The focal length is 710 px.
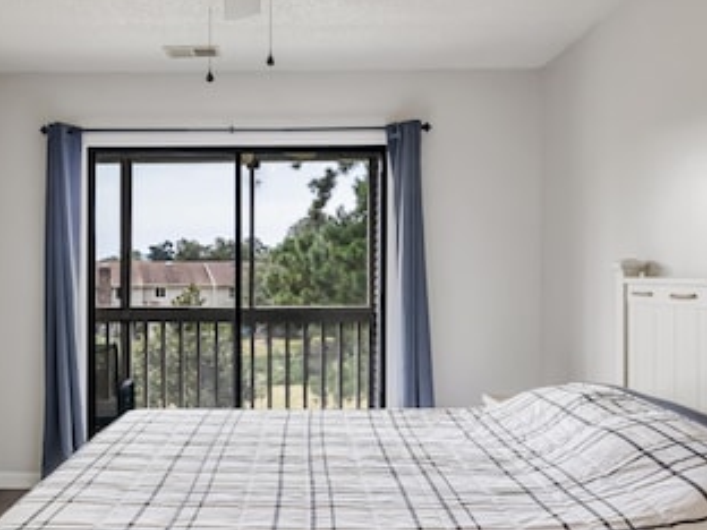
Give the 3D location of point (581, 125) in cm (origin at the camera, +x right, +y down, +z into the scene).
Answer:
(115, -71, 384)

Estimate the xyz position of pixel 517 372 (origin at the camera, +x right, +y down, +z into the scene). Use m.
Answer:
(0.96, 0.65, 4.34)

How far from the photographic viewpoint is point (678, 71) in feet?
9.56

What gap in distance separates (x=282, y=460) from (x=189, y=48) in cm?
240

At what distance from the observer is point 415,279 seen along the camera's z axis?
417cm

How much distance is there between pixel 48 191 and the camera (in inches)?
159

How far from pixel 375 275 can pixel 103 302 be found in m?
1.71

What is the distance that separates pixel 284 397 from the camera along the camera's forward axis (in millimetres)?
4488

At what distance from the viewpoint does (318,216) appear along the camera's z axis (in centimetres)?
440

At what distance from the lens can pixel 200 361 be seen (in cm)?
444

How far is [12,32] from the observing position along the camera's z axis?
134 inches

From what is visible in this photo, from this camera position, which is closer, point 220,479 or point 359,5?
point 220,479

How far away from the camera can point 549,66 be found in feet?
14.1

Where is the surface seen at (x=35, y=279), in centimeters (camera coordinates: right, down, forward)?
(-192, 9, 409)

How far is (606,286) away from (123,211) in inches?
109

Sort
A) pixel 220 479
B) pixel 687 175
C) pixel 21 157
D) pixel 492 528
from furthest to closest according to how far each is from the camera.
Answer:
pixel 21 157 → pixel 687 175 → pixel 220 479 → pixel 492 528

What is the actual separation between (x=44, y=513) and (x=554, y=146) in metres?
3.44

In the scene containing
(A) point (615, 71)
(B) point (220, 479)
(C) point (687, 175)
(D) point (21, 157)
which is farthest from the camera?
(D) point (21, 157)

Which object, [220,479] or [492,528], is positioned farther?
[220,479]

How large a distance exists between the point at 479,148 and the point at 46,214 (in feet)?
8.52

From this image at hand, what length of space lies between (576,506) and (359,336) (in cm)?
274

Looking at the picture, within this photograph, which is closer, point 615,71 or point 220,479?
point 220,479

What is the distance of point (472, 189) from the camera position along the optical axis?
4.34 m
